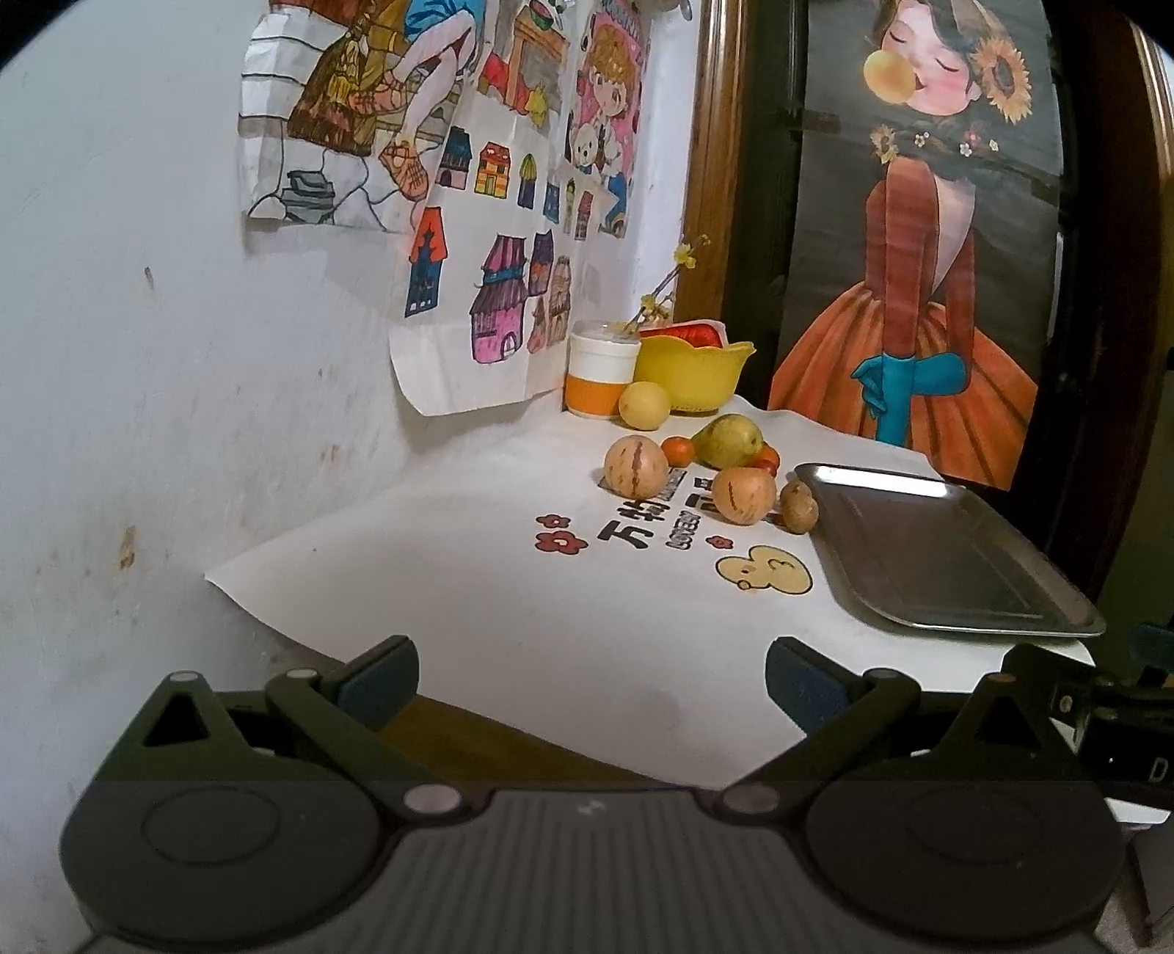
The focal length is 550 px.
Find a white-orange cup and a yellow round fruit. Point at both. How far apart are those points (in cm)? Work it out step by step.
White-orange cup: at (601, 365), depth ≈ 60.4 cm
Yellow round fruit: at (646, 409), depth ≈ 59.0 cm
Gap in the image plane ≈ 7.2 cm
Depth gap = 60.4 − 59.0 = 1.4 cm
Straight-line distance = √(gap in the image plane² + depth gap²) = √(7.2² + 1.4²) = 7.3 cm
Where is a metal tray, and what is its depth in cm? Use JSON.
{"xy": [919, 548], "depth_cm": 37.2}
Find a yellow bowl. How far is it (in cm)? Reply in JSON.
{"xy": [698, 379], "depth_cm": 66.2}
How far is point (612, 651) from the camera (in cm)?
23.2
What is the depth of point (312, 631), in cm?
20.8
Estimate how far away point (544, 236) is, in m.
0.47
